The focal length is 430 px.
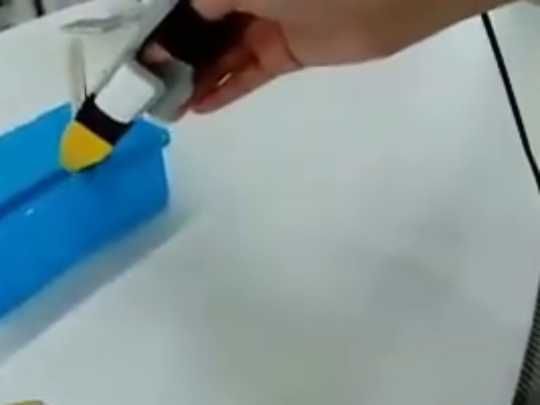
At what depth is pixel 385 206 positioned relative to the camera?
0.292 meters

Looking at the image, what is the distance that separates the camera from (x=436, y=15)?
158mm

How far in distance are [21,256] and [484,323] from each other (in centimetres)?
26.2

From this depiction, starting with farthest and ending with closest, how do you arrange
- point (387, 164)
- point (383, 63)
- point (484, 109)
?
point (383, 63), point (484, 109), point (387, 164)

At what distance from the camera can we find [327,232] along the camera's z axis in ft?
0.888

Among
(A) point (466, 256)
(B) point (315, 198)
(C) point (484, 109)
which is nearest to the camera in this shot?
(A) point (466, 256)

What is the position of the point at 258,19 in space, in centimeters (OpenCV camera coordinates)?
(-0.4, -9.2, 20.0)

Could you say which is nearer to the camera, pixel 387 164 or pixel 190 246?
pixel 190 246

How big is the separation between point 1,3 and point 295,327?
3.720 metres

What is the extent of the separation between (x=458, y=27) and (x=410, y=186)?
1.944ft

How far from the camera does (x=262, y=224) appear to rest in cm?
27.7

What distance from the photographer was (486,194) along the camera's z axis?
0.994 feet

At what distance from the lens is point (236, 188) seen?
309 millimetres

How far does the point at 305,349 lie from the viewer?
0.202 meters

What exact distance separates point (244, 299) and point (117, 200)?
10.2cm

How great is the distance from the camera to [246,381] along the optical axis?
187mm

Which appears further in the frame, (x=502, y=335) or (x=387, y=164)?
(x=387, y=164)

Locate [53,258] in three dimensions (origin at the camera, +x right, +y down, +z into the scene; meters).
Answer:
(-0.127, 0.034, 0.227)

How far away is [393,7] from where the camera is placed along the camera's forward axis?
15.6 cm

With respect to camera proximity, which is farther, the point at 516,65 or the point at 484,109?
the point at 516,65

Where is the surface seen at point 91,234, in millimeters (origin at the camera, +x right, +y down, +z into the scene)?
(-110, 20, 246)

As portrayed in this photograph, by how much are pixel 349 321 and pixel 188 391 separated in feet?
0.296

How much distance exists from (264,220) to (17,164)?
0.648 feet
